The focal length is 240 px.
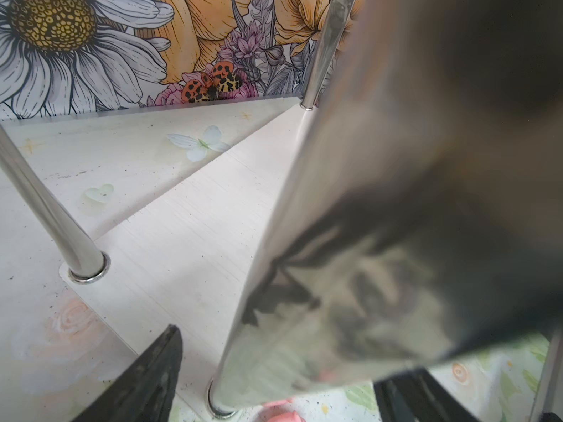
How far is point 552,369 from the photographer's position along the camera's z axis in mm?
381

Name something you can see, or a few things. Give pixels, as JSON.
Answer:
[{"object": "shelf post", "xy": [268, 295]}]

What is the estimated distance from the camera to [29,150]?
341 mm

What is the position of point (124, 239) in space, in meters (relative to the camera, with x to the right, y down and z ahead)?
(-0.160, 0.027, 0.241)

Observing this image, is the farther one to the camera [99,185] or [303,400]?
[99,185]

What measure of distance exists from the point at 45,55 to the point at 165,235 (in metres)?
0.36

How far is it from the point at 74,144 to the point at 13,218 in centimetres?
13.9

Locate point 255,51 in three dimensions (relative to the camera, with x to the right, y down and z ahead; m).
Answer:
(-0.063, -0.354, 0.557)

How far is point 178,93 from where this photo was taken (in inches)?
20.52

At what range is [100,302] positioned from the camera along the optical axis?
205mm

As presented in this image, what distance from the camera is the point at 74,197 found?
0.32 m

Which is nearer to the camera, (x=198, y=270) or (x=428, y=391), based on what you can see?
(x=428, y=391)

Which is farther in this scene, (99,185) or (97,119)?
(97,119)

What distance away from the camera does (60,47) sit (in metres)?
0.36

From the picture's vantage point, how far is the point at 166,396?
0.273 feet

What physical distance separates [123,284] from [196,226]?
0.283ft

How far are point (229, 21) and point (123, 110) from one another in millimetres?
274

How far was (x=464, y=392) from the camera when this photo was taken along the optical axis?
0.32 meters
